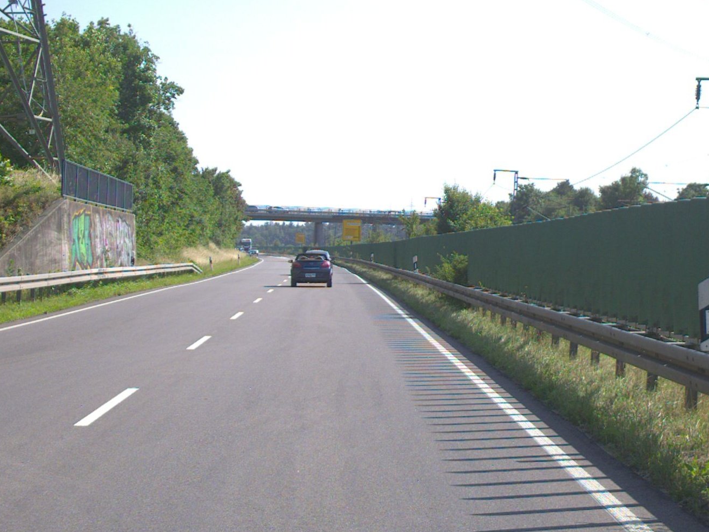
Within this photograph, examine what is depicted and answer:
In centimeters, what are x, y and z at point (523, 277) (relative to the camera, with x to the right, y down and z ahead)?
(300, 20, 3292)

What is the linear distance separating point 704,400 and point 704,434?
122 cm

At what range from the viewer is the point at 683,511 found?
11.0 m

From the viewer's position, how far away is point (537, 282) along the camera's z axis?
99.6 feet

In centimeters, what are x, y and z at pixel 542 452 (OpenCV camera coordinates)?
(143, 141, 1413)

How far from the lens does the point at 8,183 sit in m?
51.6

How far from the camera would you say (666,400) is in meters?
17.2

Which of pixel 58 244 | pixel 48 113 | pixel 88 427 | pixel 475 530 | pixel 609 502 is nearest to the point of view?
pixel 475 530

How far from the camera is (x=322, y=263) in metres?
72.3

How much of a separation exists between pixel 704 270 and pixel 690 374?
1560mm

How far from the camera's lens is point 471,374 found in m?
22.7

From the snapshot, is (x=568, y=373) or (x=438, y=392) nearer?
(x=438, y=392)

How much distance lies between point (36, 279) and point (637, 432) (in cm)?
2741

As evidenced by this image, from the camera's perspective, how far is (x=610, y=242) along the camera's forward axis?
21.9 meters

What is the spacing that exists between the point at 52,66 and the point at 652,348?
4970 cm

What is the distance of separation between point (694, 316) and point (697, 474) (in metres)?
4.10

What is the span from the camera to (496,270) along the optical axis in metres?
38.8

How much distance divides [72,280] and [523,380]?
25.6 meters

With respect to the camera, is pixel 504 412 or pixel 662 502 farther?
pixel 504 412

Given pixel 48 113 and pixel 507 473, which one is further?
pixel 48 113

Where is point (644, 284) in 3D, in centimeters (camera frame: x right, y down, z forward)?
(302, 19, 1930)

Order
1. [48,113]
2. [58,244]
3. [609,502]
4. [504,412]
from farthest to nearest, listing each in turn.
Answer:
[48,113]
[58,244]
[504,412]
[609,502]

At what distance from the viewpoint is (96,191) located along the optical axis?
54.9 meters
